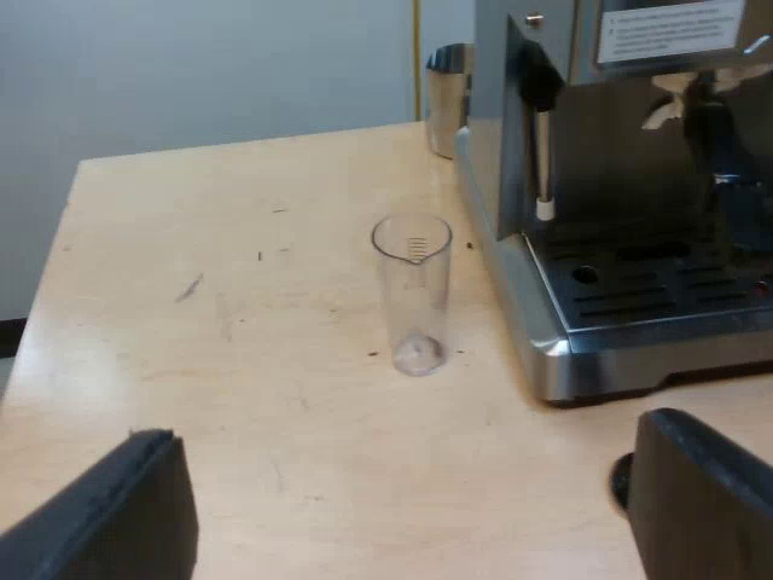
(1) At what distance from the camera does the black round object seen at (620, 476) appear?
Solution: ~447 millimetres
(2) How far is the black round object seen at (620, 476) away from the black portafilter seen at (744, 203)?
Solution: ~188 millimetres
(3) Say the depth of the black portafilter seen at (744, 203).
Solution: ~336 millimetres
